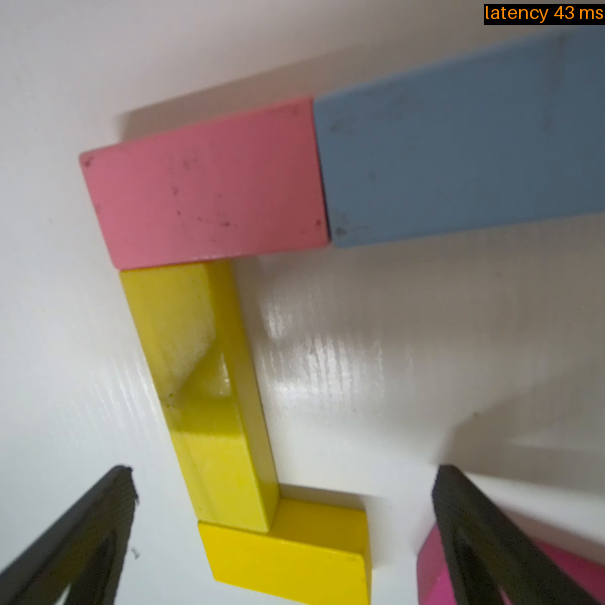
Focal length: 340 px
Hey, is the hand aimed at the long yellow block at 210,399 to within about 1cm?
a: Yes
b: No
b
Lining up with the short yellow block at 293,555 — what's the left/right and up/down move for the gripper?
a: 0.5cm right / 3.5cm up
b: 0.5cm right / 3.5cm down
b
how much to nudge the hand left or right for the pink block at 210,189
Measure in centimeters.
1.6cm left
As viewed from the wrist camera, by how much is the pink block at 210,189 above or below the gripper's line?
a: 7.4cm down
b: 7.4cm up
b
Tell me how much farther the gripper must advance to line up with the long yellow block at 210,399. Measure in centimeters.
1.6cm
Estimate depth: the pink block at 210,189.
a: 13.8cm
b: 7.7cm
b
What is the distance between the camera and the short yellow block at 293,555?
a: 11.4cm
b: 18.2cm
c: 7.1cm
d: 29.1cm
a
